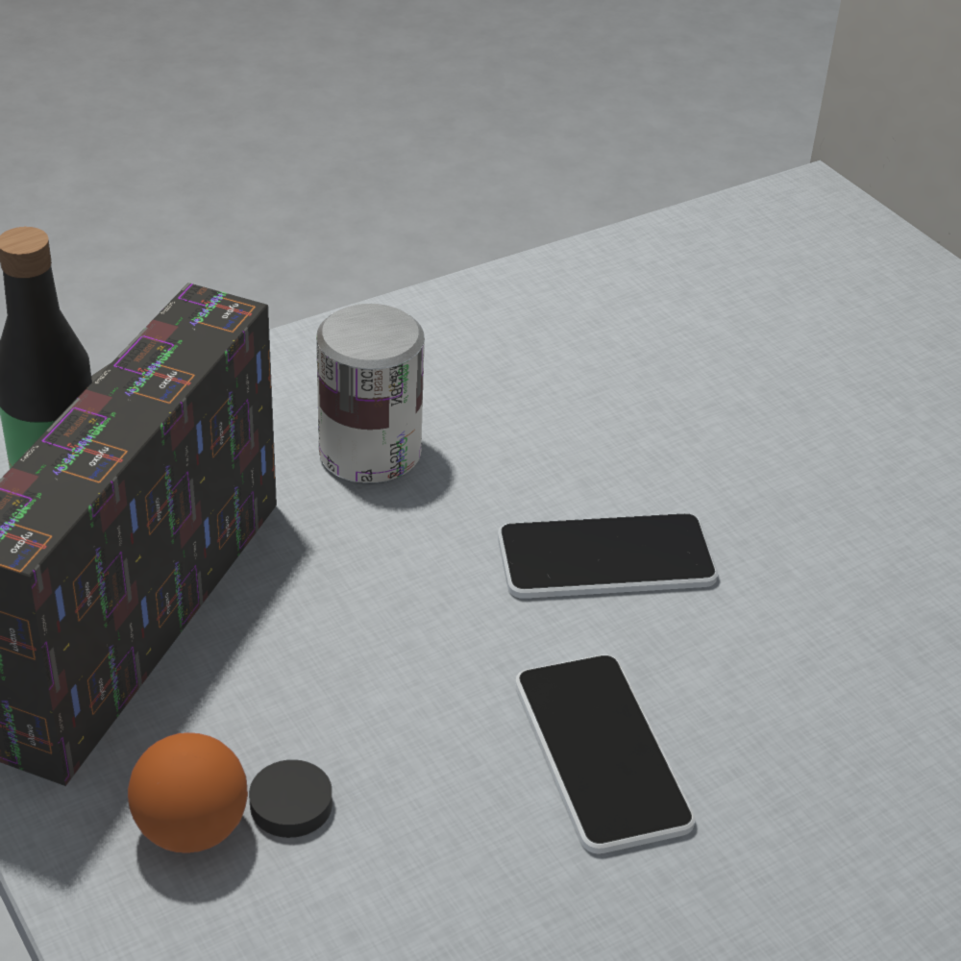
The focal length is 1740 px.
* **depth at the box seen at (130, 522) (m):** 1.01
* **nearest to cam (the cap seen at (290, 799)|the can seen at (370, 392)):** cap
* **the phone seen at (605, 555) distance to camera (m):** 1.18
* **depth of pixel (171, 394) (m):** 1.03
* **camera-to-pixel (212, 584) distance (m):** 1.15
